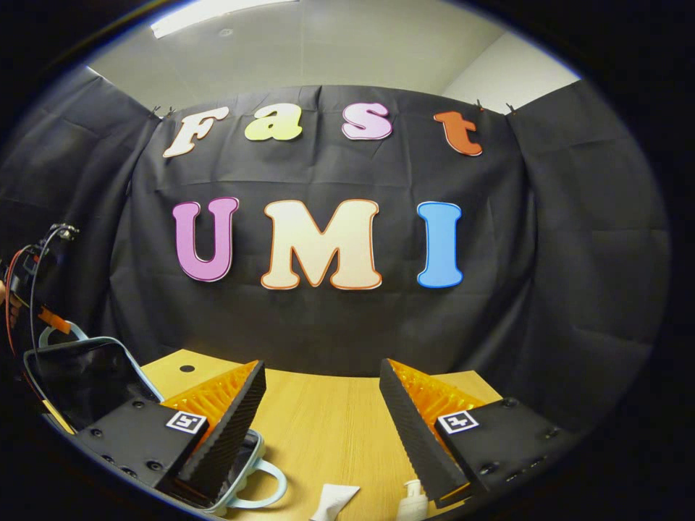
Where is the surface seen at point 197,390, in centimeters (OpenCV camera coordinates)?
(-7.8, 7.9, 8.5)

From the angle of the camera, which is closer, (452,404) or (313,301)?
(452,404)

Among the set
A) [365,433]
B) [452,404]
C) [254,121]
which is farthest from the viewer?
[254,121]

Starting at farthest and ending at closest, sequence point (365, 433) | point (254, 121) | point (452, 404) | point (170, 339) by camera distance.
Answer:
point (254, 121) → point (170, 339) → point (365, 433) → point (452, 404)

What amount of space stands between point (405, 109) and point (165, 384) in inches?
57.70

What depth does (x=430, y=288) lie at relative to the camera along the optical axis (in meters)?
0.720

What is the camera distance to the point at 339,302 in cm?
71.2

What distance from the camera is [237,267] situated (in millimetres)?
690

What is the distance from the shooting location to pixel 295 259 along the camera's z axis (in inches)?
27.91

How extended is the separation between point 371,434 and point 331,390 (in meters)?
0.229

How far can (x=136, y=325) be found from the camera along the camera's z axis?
65.5 centimetres

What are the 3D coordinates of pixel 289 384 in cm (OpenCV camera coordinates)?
(-16.7, 43.0, 59.9)

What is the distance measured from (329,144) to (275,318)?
2.391ft

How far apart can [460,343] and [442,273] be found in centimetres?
29.7

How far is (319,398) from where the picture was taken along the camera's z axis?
0.541 m

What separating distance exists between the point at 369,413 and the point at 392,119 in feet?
3.784

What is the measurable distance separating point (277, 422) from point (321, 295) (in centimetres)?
44.4

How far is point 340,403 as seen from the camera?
52.2cm

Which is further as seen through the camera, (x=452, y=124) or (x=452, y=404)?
(x=452, y=124)

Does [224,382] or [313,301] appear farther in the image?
[313,301]

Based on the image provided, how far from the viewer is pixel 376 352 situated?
2.322ft

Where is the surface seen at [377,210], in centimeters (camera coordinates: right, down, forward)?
(10.0, -18.3, 74.0)

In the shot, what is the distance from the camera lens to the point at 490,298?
0.718 metres
